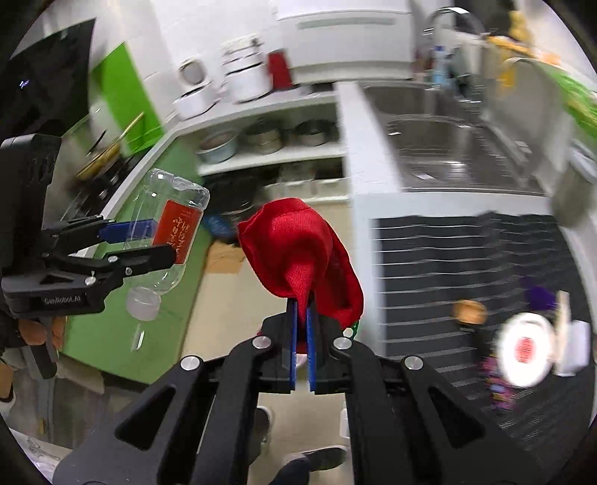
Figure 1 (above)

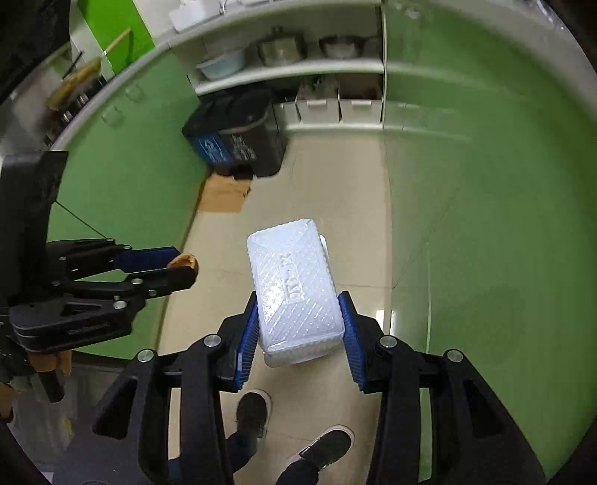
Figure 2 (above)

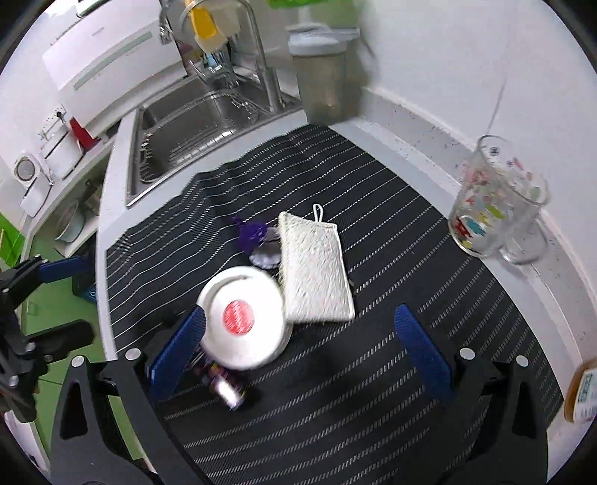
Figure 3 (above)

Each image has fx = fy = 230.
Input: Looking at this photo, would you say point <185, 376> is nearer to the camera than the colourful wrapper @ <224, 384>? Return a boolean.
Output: False
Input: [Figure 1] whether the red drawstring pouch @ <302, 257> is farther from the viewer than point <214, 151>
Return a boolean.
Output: False
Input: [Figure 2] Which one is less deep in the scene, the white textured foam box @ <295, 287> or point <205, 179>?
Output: The white textured foam box @ <295, 287>
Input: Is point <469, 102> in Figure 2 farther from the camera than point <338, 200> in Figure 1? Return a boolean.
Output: False
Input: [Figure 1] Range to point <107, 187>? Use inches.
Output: 31.7 in
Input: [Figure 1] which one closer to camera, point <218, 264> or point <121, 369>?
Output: Point <121, 369>
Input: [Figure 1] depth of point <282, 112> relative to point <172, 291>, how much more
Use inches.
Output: 8.0 in
